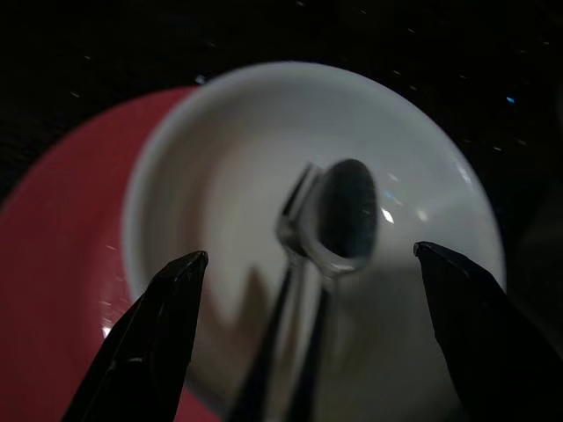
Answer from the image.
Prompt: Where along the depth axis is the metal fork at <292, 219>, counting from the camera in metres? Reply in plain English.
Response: The depth is 0.155 m.

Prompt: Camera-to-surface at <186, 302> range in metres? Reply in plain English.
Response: Maybe 0.090 m.

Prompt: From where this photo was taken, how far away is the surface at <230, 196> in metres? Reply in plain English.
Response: That's 0.162 m.

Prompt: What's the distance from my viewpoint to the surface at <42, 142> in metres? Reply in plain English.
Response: Somewhere near 0.167 m.

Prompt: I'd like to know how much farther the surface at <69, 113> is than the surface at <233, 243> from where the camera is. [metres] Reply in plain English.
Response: The surface at <69, 113> is 0.024 m farther back.

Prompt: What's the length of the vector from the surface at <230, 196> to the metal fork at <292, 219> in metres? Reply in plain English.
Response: I get 0.030 m.

